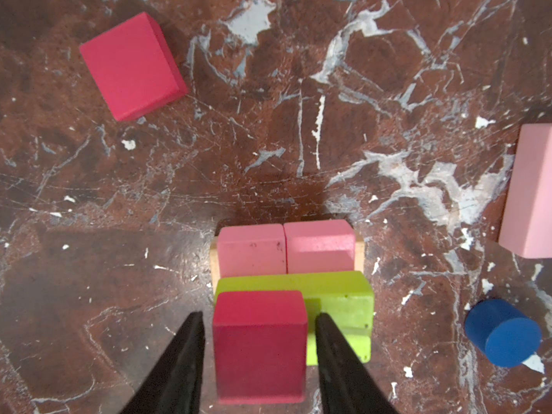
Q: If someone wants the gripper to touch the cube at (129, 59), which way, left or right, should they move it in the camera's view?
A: Left
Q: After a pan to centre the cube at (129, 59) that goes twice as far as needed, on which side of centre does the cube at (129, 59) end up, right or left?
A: Right
